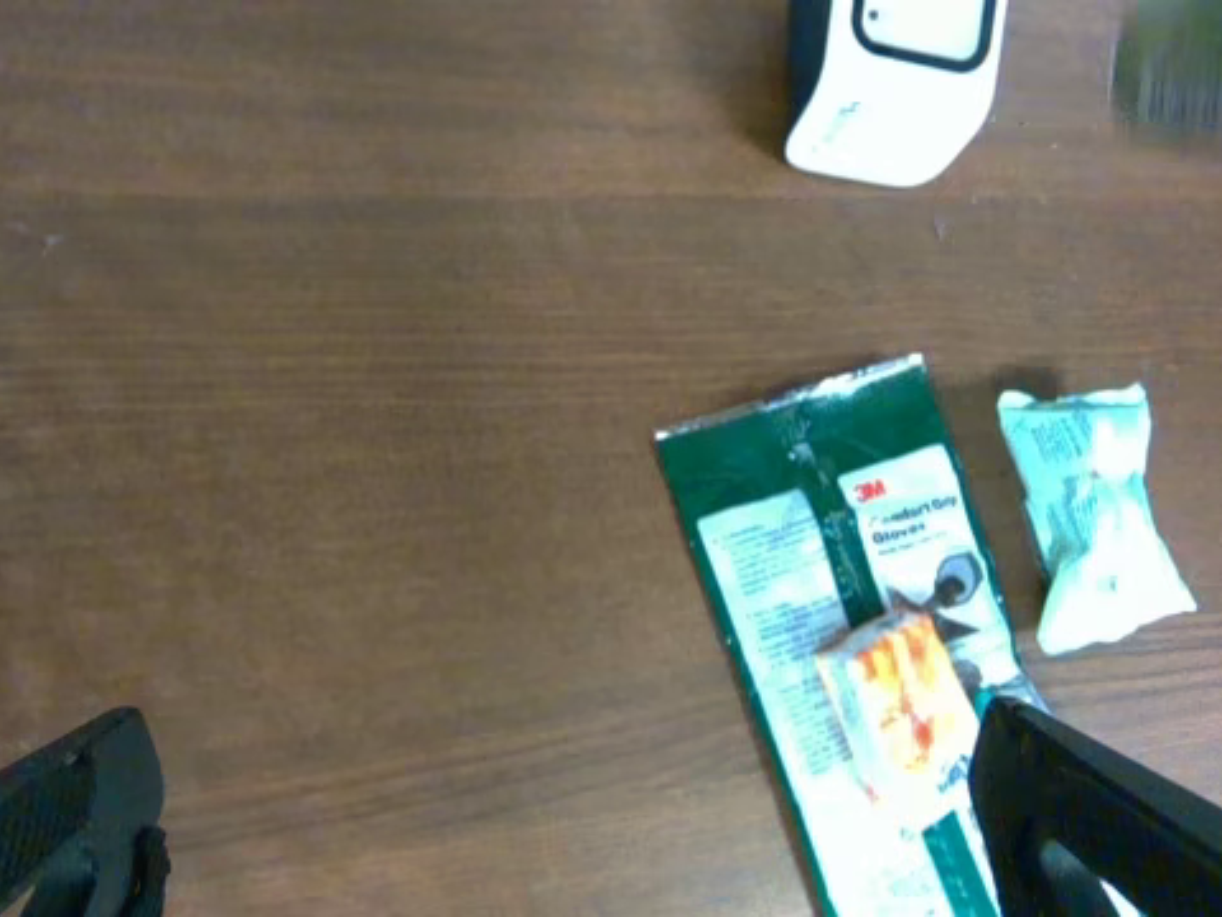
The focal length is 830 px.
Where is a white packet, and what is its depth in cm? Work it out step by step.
Pixel: (1080, 436)
Edge pixels: (1077, 398), (1119, 637)
Size in the image = √((1119 − 1077)² + (637 − 398)²) = 243 px
Physical size ≈ 11.2 cm
Distance = focal length × physical size ÷ size in the image = 830 × 11.2 ÷ 243 = 38.3 cm
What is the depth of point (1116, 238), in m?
0.475
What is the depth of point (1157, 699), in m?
0.406
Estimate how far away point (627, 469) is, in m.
0.375
